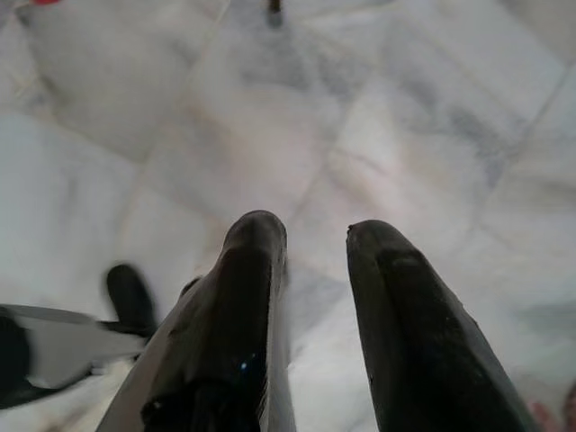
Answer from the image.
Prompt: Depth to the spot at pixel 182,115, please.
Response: 63.5 cm

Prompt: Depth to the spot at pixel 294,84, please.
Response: 63.2 cm

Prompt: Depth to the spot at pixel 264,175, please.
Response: 64.1 cm

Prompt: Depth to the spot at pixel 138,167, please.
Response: 63.8 cm

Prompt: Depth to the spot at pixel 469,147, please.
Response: 63.5 cm

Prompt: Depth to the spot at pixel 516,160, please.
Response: 63.6 cm

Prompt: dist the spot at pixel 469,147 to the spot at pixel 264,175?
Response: 36.4 cm

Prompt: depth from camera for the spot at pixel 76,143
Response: 63.7 cm

